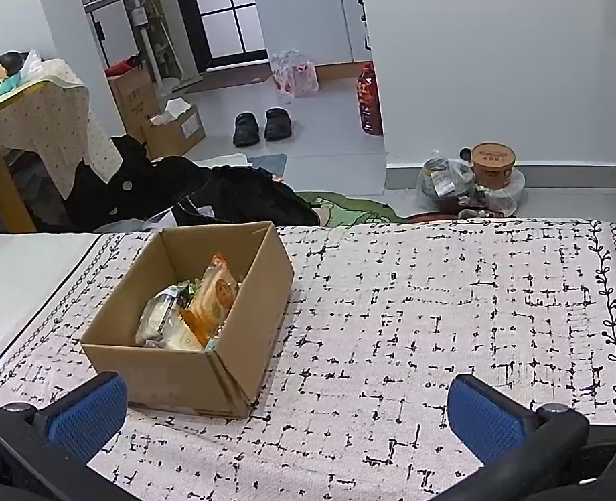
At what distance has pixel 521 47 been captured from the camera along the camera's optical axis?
1254 millimetres

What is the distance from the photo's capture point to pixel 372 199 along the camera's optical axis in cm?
158.9

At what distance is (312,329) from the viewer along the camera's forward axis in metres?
0.521

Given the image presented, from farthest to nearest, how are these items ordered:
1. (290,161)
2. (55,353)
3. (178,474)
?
(290,161), (55,353), (178,474)

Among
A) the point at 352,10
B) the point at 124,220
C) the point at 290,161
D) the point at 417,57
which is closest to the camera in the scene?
the point at 417,57

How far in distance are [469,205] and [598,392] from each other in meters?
1.081

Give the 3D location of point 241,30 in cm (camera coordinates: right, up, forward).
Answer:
(-43.4, 147.3, 310.7)

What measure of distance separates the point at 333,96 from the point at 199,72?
1360 mm

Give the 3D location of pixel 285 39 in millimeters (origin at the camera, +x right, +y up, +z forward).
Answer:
(-115, 1164, 2592)

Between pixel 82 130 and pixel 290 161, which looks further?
pixel 290 161

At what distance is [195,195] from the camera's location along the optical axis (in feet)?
4.350

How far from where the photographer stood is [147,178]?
1679 millimetres

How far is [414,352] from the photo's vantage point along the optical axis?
46.1cm

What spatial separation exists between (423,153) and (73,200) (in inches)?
45.90

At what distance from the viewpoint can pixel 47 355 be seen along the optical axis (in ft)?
1.842

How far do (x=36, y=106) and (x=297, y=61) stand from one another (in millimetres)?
1541

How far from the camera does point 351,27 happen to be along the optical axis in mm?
2459

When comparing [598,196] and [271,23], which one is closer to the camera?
[598,196]

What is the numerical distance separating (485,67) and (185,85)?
2.356m

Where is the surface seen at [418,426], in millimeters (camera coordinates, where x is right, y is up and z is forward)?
(94, -147, 397)

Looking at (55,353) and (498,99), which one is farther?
(498,99)

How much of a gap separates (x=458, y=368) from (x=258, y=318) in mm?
194

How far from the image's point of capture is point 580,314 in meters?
0.436
